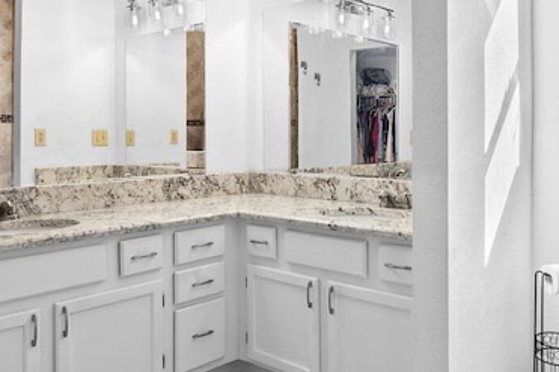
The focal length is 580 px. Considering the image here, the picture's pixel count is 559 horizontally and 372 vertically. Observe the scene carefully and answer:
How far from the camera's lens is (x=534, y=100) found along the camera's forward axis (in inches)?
89.1

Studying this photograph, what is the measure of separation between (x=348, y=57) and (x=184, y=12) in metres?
0.94

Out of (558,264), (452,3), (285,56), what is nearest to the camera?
(452,3)

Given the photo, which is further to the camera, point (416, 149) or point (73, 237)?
point (73, 237)

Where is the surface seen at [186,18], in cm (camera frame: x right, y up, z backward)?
(-51, 92, -316)

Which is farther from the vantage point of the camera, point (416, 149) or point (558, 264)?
point (558, 264)

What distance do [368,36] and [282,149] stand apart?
827 millimetres

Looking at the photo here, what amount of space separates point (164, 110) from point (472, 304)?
194 centimetres

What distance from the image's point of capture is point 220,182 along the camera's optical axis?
3.38 metres

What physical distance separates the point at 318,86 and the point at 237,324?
1297 millimetres

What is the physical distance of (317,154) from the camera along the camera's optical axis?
317cm

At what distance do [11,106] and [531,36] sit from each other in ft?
7.20

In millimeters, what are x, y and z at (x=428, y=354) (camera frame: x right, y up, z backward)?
(451, -505, -1777)

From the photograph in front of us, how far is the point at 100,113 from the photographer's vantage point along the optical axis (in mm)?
2860

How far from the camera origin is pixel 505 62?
203cm

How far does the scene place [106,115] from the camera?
9.45 feet

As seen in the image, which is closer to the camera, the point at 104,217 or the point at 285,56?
the point at 104,217

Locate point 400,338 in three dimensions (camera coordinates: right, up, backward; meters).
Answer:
(0.45, -0.57, -2.21)

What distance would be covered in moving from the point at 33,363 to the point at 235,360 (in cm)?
105

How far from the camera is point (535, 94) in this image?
2.26 meters

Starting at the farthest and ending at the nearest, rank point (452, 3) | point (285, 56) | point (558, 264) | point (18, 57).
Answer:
point (285, 56) > point (18, 57) > point (558, 264) > point (452, 3)

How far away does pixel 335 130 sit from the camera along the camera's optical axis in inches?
121

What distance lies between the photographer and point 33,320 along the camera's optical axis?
6.98 feet
